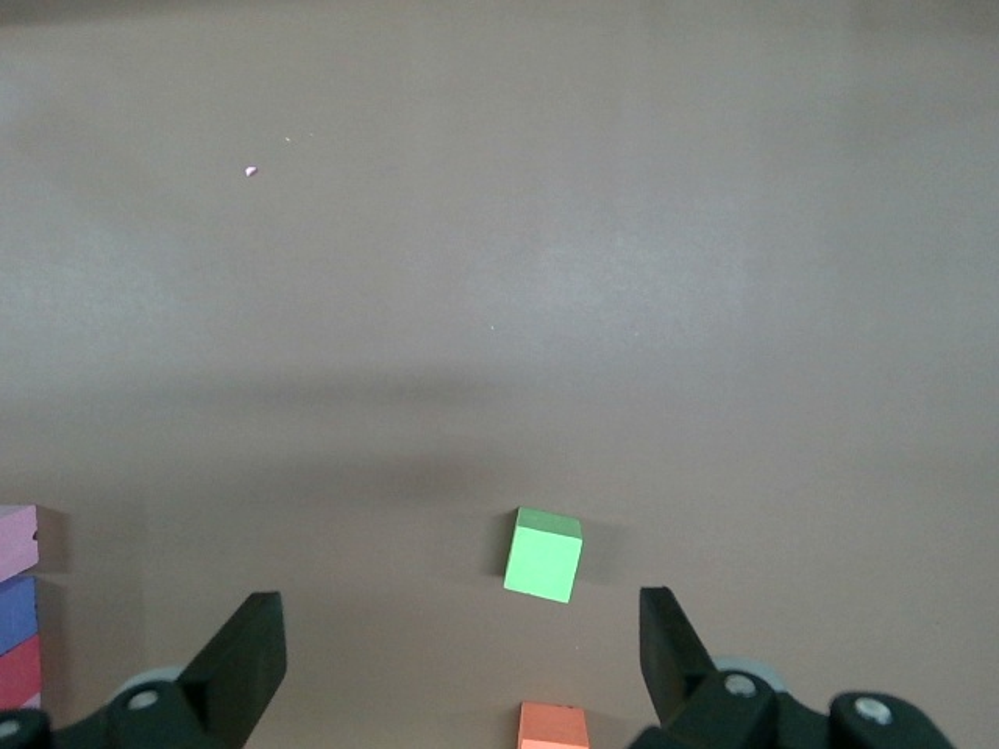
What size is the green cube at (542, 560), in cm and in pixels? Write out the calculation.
Physical span ≈ 7.5 cm
Opposite edges: (535, 594), (553, 514)
Span in pixels = √((553 - 535)² + (594 - 514)²) = 82 px
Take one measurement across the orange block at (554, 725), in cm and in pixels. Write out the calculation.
Physical span ≈ 6.2 cm
Opposite edges: (520, 725), (584, 725)
Span in pixels = 584 - 520 = 64 px
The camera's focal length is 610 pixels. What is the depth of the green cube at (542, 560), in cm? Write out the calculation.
Depth = focal length · physical span / span in pixels = 610 · 7.5 / 82 = 55.8 cm
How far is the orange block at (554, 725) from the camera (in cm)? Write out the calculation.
Depth = focal length · physical span / span in pixels = 610 · 6.2 / 64 = 59.1 cm
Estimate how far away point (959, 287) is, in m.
0.564
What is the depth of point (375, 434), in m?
0.584
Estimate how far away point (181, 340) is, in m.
0.579
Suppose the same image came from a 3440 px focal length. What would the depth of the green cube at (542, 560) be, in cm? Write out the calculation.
Depth = focal length · physical span / span in pixels = 3440 · 7.5 / 82 = 314.6 cm
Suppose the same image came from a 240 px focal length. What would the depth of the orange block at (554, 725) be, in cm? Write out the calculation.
Depth = focal length · physical span / span in pixels = 240 · 6.2 / 64 = 23.2 cm
